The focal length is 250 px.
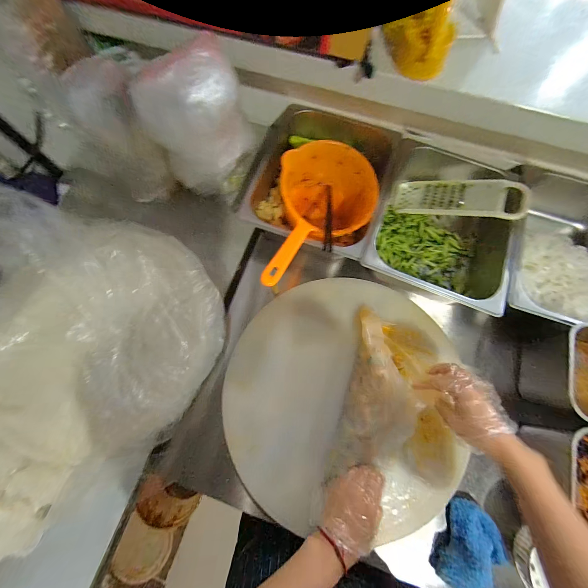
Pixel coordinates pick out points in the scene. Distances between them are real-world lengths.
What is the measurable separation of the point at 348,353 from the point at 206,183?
0.453m

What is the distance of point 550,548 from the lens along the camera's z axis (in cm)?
26.7

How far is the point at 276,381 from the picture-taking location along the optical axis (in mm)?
489

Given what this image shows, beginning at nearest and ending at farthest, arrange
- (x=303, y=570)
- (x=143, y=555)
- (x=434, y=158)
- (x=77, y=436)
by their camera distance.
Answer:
(x=303, y=570), (x=77, y=436), (x=434, y=158), (x=143, y=555)

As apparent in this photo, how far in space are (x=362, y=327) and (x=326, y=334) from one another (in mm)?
74

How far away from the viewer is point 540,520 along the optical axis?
27.9 centimetres

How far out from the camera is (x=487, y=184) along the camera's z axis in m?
0.500

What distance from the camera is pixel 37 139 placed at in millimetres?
542

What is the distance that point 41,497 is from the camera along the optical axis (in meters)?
0.379

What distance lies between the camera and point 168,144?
0.430 metres

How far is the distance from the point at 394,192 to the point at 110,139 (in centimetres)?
60.6

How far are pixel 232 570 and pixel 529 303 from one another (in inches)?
31.22

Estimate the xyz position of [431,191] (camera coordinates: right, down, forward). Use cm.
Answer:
(31.2, -23.4, 56.4)

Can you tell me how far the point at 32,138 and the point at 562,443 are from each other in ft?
3.713

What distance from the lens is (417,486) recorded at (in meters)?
0.435

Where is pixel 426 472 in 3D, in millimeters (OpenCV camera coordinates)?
(235, 318, 441)

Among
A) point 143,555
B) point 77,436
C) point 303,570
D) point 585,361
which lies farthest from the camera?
point 143,555

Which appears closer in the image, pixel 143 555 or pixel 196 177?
pixel 196 177

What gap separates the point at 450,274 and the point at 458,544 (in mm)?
479

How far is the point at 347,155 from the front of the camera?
488 mm

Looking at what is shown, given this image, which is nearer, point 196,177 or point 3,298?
point 3,298

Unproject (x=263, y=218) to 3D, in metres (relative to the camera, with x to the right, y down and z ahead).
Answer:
(-0.068, -0.164, 0.541)

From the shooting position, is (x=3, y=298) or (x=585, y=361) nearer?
(x=3, y=298)
